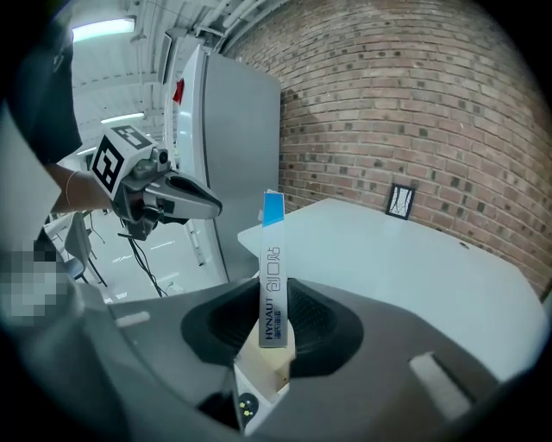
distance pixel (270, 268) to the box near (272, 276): 0.3 in
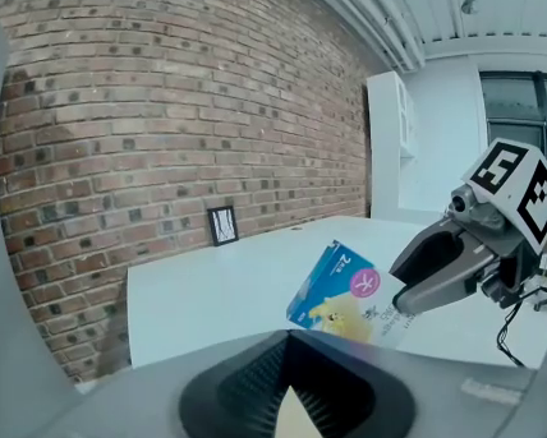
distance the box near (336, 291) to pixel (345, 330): 1.7 in
